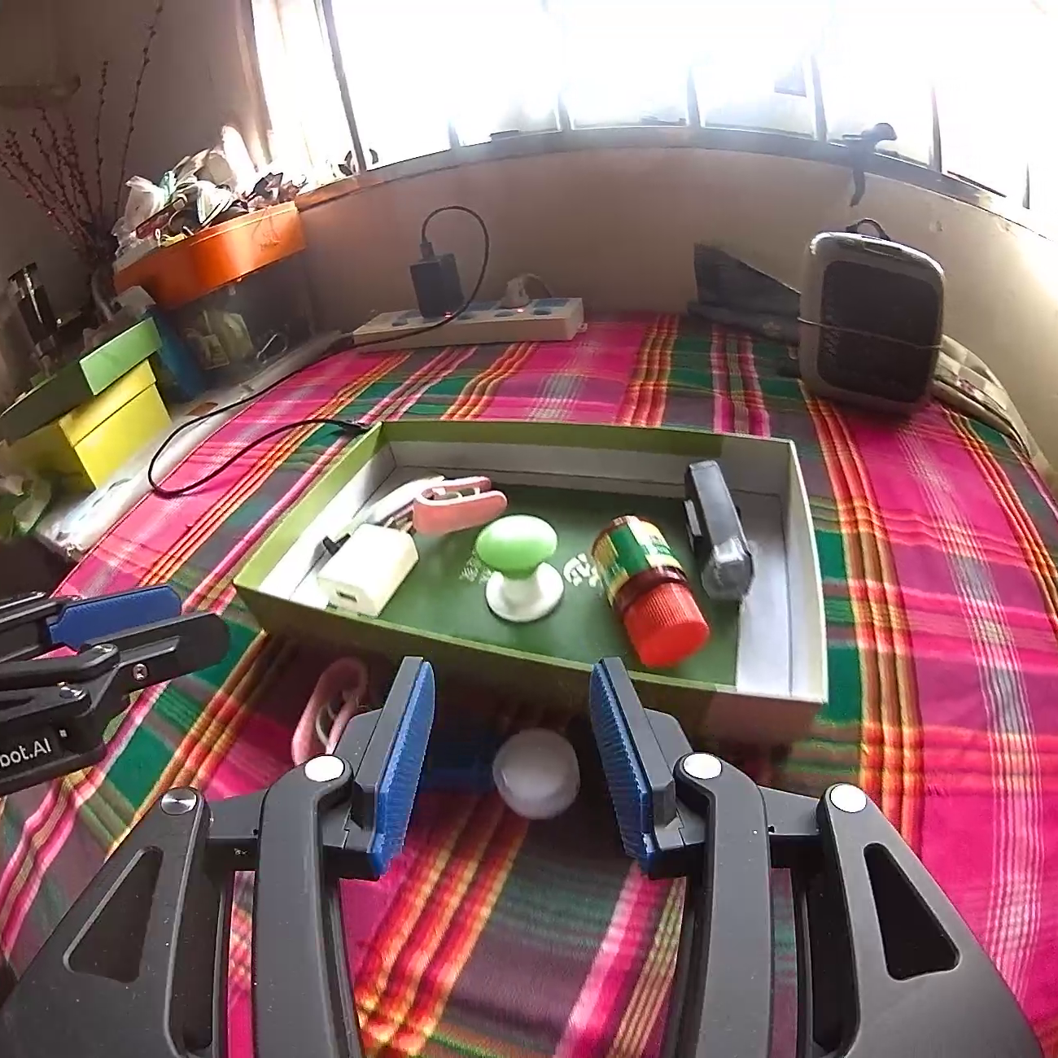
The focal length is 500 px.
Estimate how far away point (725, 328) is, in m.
0.447
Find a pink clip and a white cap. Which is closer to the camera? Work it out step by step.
Pink clip: at (458, 504), depth ≈ 24.2 cm
White cap: at (535, 769), depth ≈ 14.7 cm
Depths: 14.7 < 24.2
Closer to the camera: white cap
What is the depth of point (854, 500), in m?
0.233
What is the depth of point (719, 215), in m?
0.400
